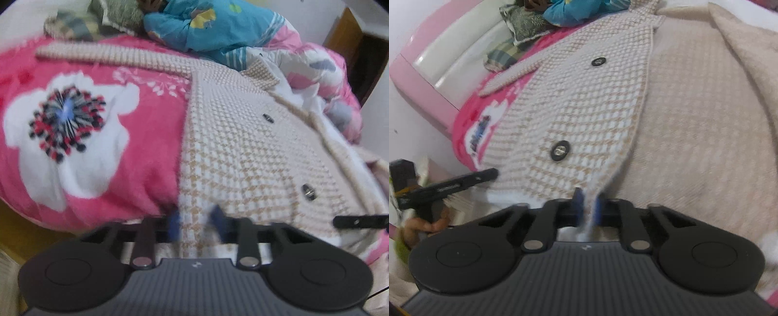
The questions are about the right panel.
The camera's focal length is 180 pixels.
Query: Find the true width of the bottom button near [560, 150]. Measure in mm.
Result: 25 mm
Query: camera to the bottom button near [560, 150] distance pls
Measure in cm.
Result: 19.0 cm
